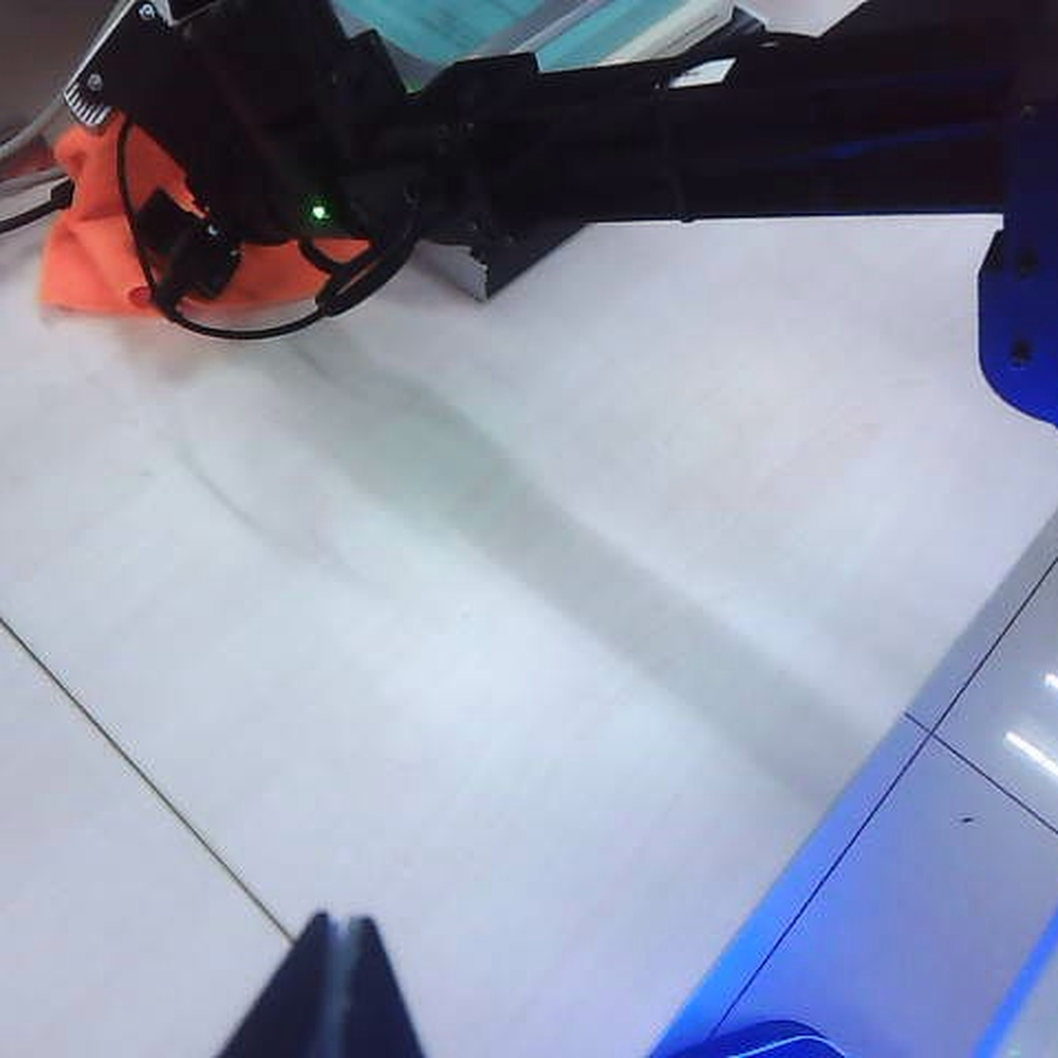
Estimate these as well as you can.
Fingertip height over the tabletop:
14.0 in
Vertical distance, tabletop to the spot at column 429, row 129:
7.0 in
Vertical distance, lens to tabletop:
18.0 in
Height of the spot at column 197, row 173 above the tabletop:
4.2 in
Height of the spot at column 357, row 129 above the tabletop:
6.4 in
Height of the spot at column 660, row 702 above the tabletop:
0.0 in
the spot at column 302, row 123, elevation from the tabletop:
6.1 in
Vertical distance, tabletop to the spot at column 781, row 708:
0.0 in
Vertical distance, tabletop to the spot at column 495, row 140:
7.3 in
